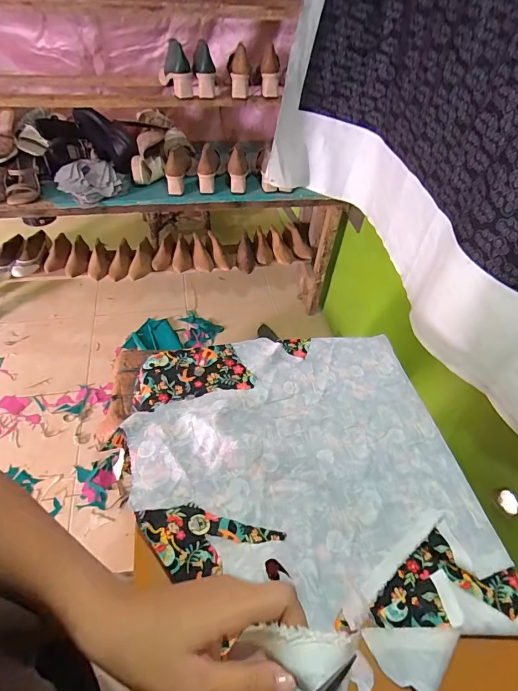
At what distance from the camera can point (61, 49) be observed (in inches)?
47.87

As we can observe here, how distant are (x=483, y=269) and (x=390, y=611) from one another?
1.913 feet

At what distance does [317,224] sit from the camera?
152.1cm

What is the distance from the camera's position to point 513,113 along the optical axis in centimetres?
65.2

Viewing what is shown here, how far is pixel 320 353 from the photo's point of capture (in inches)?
29.02

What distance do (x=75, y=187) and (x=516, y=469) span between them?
4.489ft

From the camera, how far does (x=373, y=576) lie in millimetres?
504

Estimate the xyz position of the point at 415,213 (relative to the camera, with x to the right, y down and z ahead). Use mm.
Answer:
(397, -333, 990)

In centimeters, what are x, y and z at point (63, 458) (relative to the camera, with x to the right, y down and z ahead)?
(-63.6, 36.9, 127.6)

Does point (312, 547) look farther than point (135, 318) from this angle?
No

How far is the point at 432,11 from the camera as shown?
86.9cm

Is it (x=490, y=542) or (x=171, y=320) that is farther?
(x=171, y=320)

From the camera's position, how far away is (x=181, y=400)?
639mm

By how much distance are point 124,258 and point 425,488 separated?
53.09 inches

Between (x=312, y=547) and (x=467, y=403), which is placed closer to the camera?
(x=312, y=547)

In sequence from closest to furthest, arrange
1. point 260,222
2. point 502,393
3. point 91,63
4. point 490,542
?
point 490,542 < point 502,393 < point 91,63 < point 260,222

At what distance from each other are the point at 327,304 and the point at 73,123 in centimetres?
114.0

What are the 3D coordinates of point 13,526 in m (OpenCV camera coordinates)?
(-0.180, 0.133, 0.287)

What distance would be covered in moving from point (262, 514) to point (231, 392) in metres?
0.203

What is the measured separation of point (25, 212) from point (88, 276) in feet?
1.122

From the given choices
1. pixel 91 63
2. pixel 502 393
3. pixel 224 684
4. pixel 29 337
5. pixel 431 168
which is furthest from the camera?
pixel 29 337

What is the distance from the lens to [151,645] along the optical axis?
0.218 metres

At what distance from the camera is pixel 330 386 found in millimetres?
693
